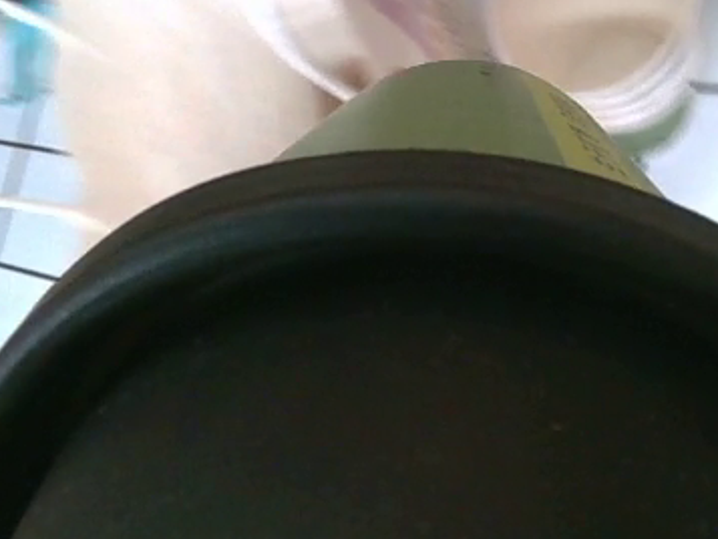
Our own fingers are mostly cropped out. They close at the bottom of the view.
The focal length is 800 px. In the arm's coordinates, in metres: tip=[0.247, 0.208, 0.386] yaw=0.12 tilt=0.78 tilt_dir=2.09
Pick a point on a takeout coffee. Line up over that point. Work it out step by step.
Takeout coffee: pixel (449, 322)
Where the gripper would land: (425, 522)
Offset right in the image ≈ 0.017 m
Offset up in the image ≈ 0.018 m
Image right, in the arm's axes = (cos(yaw), sin(yaw)) = (cos(0.12), sin(0.12)) = (0.993, 0.120)
Image up, in the arm's axes = (-sin(yaw), cos(yaw)) = (-0.120, 0.993)
Move = offset right * image right + offset up * image up = 0.017 * (0.993, 0.120) + 0.018 * (-0.120, 0.993) = (0.015, 0.020) m
Goal = tip + move = (0.247, 0.208) + (0.015, 0.020) = (0.262, 0.228) m
Distance to move = sqrt(0.015^2 + 0.020^2) = 0.025 m
Lined up already (within 0.02 m)? 0.025 >= 0.02, so no
